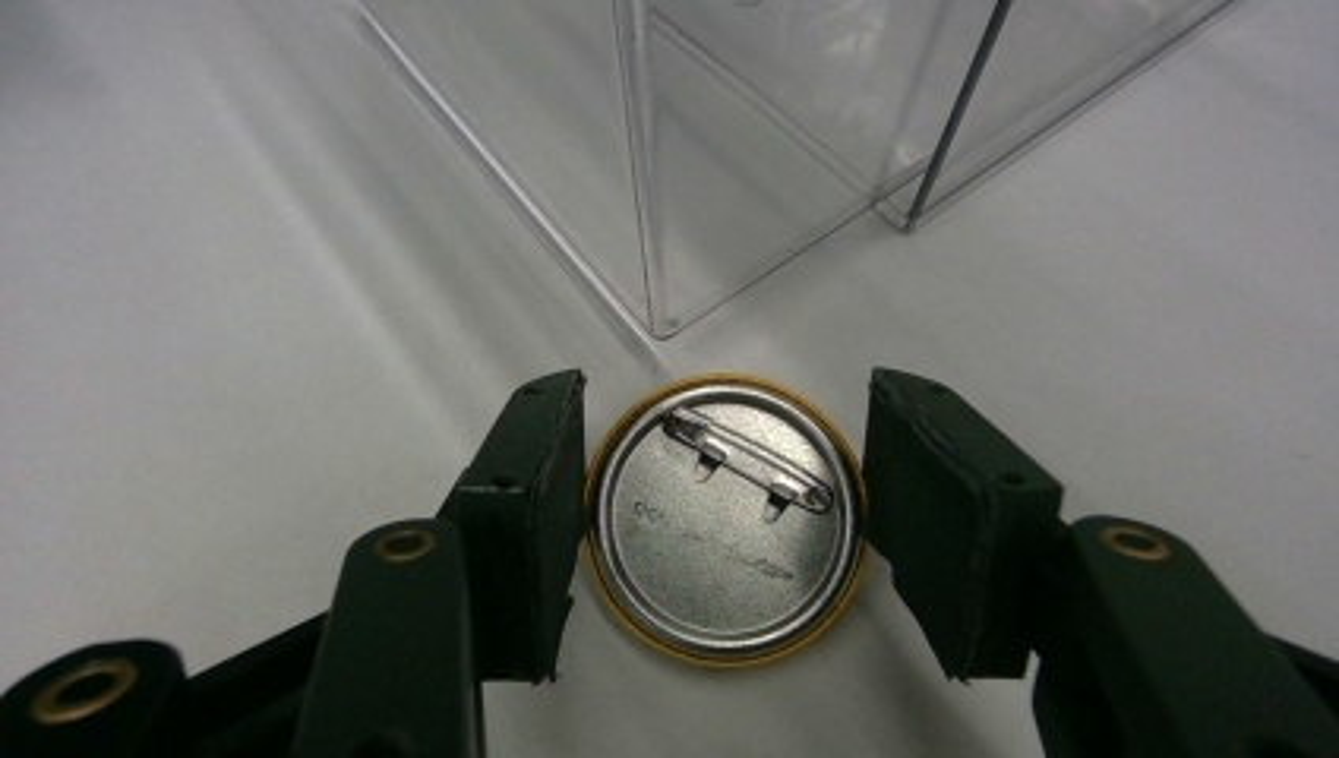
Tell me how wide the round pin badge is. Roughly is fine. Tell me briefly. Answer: Around 0.04 m across.
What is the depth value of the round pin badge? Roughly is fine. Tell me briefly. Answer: 0.09 m from the camera.
